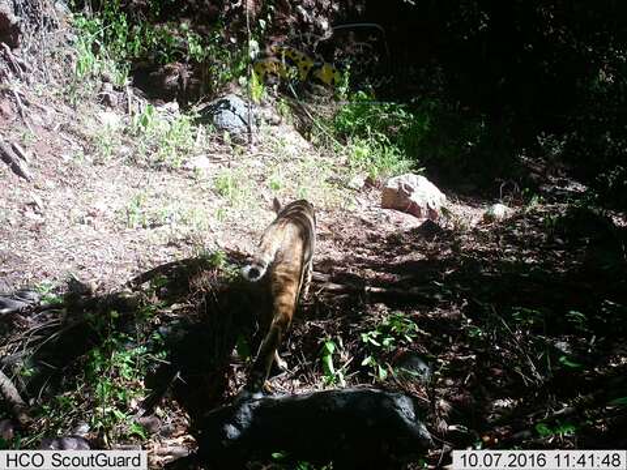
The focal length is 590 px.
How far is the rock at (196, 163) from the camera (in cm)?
723.8
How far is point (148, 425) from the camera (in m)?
3.709
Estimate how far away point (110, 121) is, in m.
7.387
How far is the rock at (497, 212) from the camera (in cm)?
726.0
